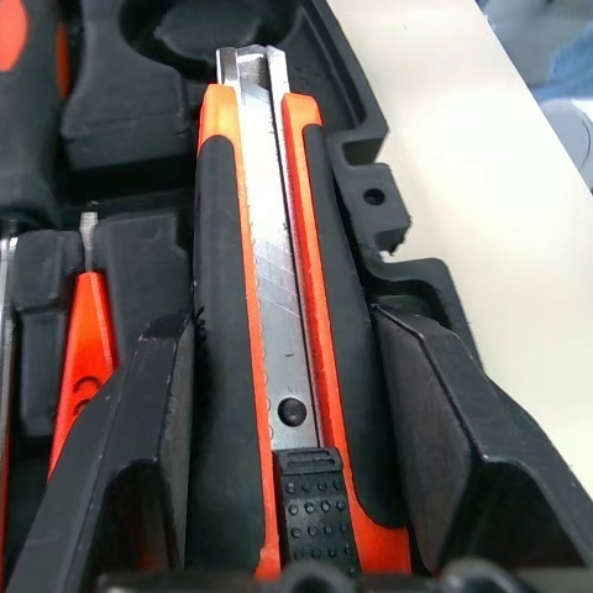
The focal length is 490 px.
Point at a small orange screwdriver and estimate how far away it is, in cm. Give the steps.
Pixel: (90, 357)
Edges: (67, 343), (115, 349)
Apparent span = √((115 - 67)² + (349 - 343)²) = 48 px
True span ≈ 1.1 cm
Depth = focal length · true span / apparent span = 490 · 1.1 / 48 = 11.2 cm
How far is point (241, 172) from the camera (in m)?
0.103
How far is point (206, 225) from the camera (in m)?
0.097
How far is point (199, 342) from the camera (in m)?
0.088
